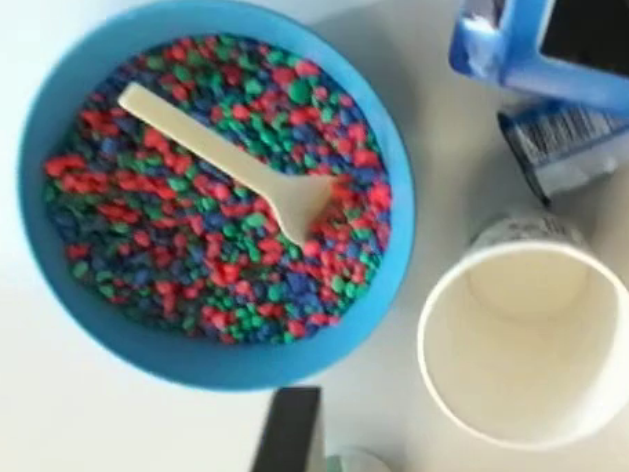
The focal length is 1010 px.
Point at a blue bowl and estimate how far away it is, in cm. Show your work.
Position in the image: (213, 366)
Endpoints: (18, 195), (414, 195)
Span in the image = 414 − 18 = 396 px
Actual span ≈ 17.5 cm
Distance from the camera = focal length × actual span ÷ span in the image = 1010 × 17.5 ÷ 396 = 44.6 cm
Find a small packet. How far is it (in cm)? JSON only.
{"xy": [580, 144], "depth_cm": 46.9}
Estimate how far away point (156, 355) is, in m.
0.471
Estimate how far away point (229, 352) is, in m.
0.481
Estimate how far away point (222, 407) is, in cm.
53.8
